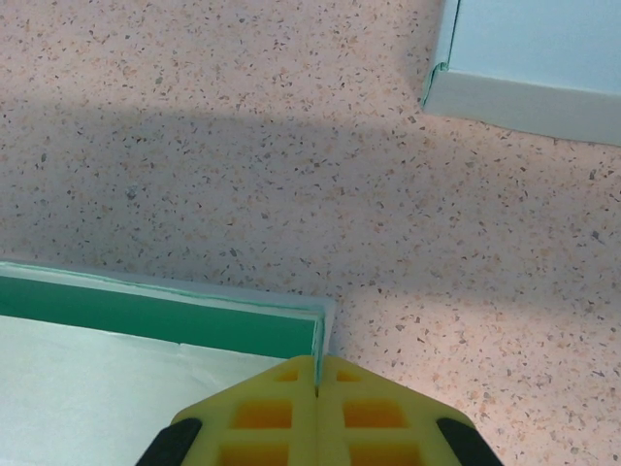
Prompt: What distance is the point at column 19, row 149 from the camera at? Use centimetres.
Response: About 23.4 centimetres.

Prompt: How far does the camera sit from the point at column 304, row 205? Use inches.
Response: About 8.3 inches.

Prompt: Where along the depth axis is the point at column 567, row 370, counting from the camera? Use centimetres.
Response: About 18.4 centimetres.

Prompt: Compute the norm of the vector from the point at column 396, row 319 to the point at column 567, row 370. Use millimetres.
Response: About 86 millimetres.

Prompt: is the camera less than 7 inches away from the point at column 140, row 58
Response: No.

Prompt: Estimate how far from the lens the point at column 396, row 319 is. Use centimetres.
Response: About 19.6 centimetres.

